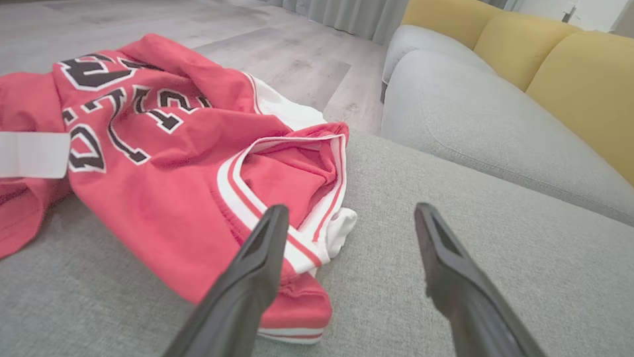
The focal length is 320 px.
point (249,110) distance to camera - 11.2 inches
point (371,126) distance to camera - 57.7 inches
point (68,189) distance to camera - 8.3 inches
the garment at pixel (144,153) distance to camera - 8.7 inches
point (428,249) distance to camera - 3.5 inches
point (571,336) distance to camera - 7.9 inches
